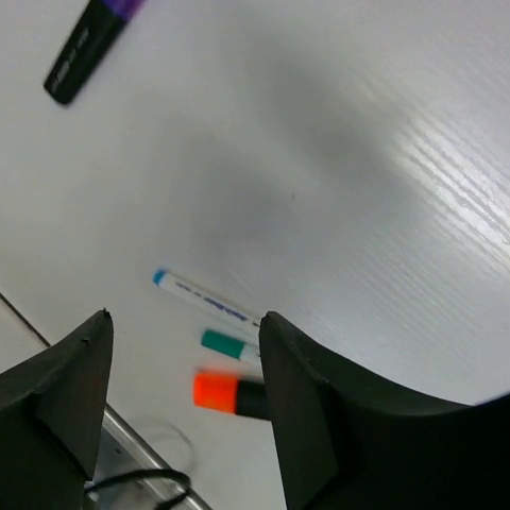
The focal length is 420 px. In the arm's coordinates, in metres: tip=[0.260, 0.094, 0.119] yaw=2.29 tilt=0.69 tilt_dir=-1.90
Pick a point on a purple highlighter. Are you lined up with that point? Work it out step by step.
Purple highlighter: at (104, 18)
Spot straight below the gripper: (268, 241)
Offset right in the picture: about -0.102 m
Offset up in the picture: about 0.136 m
Picture right, in the arm's axes = (cos(yaw), sin(yaw)) = (cos(2.29), sin(2.29)) = (-0.659, 0.752)
Picture up, in the arm's axes = (-sin(yaw), cos(yaw)) = (-0.752, -0.659)
Move = offset right * picture right + offset up * picture up = -0.102 * (-0.659, 0.752) + 0.136 * (-0.752, -0.659) = (-0.035, -0.166) m
Goal = tip + move = (0.260, 0.094) + (-0.035, -0.166) = (0.225, -0.072) m
Length of the move = sqrt((-0.035)^2 + (-0.166)^2) = 0.170 m
Lined up (within 0.02 m)? 0.170 >= 0.02, so no
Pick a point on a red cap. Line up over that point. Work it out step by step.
Red cap: at (215, 390)
Spot straight below the gripper: (268, 241)
Offset right in the picture: about -0.032 m
Offset up in the picture: about -0.111 m
Picture right, in the arm's axes = (cos(yaw), sin(yaw)) = (cos(2.29), sin(2.29)) = (-0.659, 0.752)
Picture up, in the arm's axes = (-sin(yaw), cos(yaw)) = (-0.752, -0.659)
Move = offset right * picture right + offset up * picture up = -0.032 * (-0.659, 0.752) + (-0.111) * (-0.752, -0.659) = (0.105, 0.049) m
Goal = tip + move = (0.260, 0.094) + (0.105, 0.049) = (0.365, 0.143) m
Length of the move = sqrt(0.105^2 + 0.049^2) = 0.116 m
Already lined up (within 0.02 m)? 0.116 >= 0.02, so no
